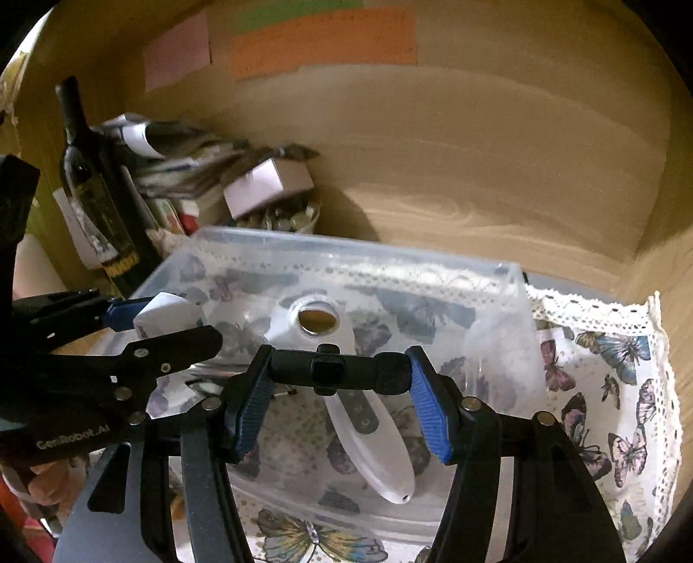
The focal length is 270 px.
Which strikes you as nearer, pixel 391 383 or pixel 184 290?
pixel 391 383

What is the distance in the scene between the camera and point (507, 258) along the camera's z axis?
0.890ft

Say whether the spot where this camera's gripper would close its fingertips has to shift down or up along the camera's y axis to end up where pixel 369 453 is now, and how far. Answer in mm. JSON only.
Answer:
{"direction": "down", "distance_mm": 55}

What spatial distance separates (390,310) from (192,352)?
0.16 metres

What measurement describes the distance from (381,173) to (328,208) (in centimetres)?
7.9

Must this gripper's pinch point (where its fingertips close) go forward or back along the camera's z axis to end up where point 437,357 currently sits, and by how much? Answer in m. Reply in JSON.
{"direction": "forward", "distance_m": 0.059}

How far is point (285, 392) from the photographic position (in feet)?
0.56

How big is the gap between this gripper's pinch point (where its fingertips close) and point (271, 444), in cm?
8.1

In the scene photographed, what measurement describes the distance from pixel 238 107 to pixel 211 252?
179mm

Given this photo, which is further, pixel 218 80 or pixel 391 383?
pixel 218 80

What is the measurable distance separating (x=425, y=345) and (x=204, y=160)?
25.8cm

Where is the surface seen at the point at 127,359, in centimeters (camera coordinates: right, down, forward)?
(-8.4, 2.9, 7.7)

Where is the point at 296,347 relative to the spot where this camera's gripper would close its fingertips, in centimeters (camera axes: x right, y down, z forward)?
(-2.8, 0.2, 3.6)

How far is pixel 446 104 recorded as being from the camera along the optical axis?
0.19 metres

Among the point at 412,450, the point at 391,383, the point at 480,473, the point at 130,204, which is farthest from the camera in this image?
the point at 130,204

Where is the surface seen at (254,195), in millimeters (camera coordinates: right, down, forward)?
(-84, -90, 242)

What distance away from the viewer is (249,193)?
9.54 inches

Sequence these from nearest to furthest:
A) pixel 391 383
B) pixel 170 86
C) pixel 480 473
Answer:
pixel 480 473 < pixel 391 383 < pixel 170 86

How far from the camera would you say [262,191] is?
0.24m

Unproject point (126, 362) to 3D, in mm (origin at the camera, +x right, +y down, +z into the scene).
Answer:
(-82, 29, 75)

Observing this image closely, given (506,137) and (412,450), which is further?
(506,137)

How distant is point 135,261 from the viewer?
23.2 cm

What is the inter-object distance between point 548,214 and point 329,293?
252 mm

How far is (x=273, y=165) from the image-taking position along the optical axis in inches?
8.78

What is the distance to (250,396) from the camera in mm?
80

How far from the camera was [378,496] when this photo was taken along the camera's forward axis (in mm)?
119

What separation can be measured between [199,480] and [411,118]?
0.29 metres
